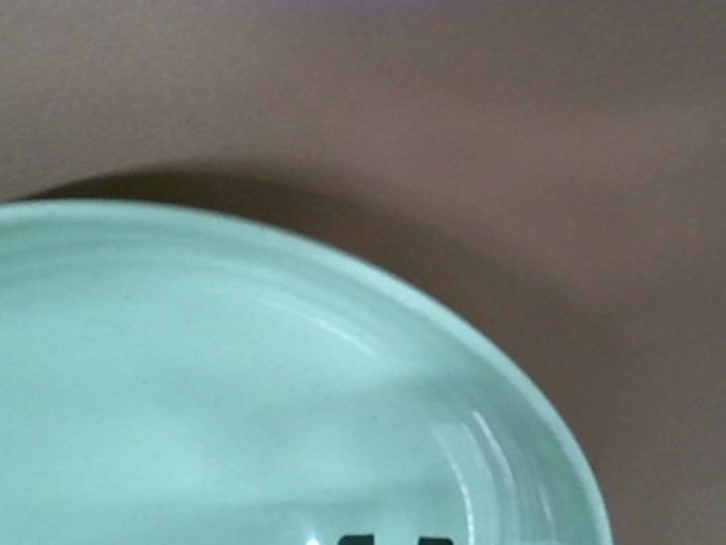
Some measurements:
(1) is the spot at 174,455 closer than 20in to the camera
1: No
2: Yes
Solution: 2
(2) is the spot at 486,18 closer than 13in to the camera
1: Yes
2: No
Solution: 1
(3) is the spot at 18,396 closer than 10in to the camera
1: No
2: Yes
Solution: 2
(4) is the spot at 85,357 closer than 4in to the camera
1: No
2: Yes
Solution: 1
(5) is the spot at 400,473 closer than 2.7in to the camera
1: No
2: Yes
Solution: 1
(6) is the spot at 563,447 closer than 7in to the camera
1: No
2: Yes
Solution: 2
